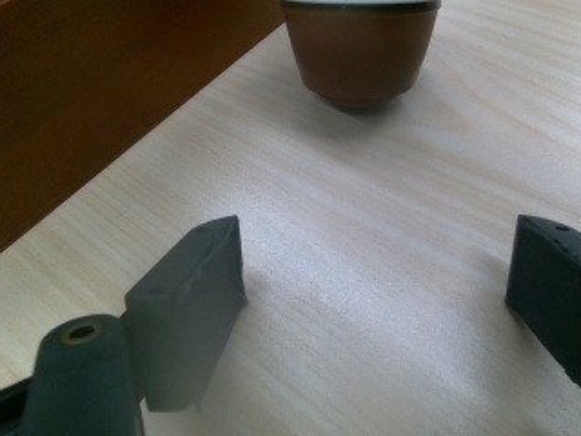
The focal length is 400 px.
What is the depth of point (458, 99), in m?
0.140
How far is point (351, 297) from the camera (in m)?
0.106
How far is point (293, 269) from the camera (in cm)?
11.0
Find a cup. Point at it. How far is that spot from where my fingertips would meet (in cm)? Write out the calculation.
Where the fingertips would meet: at (373, 240), depth ≈ 11.2 cm
Cup: at (362, 49), depth ≈ 10.7 cm
Forward = object depth - fingertip depth = 10.7 - 11.2 = -0.5 cm
Right of the fingertips ≈ -0.3 cm
Down from the fingertips ≈ -5.2 cm
Distance = √(forward² + right² + down²) = √((-0.5)² + (-0.3)² + (-5.2)²) = 5.2 cm
